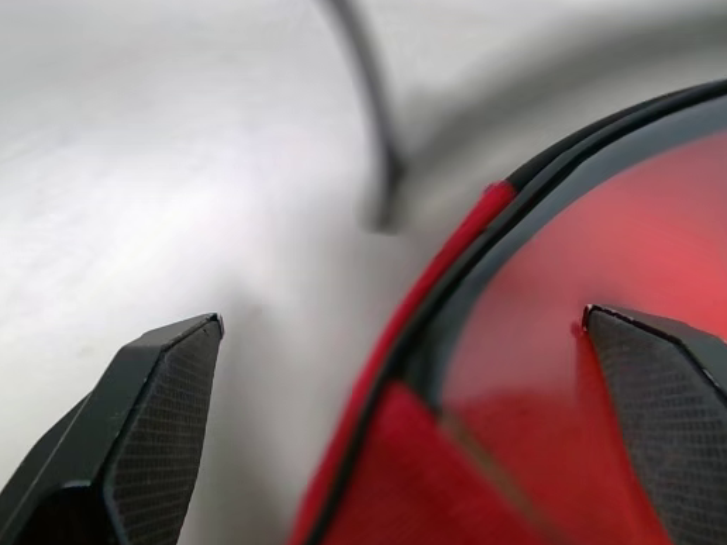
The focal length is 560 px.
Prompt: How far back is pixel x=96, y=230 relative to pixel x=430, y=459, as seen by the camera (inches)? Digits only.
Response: 1.4

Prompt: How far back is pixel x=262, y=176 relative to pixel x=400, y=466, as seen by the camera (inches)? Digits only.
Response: 1.6

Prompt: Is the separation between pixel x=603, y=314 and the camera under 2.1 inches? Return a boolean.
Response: False

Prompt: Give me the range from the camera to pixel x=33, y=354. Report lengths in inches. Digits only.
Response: 4.3

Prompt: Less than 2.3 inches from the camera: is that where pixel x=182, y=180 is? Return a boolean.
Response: False

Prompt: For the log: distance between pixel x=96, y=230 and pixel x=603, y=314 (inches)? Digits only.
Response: 4.1

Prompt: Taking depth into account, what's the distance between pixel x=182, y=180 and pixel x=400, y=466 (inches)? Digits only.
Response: 3.2

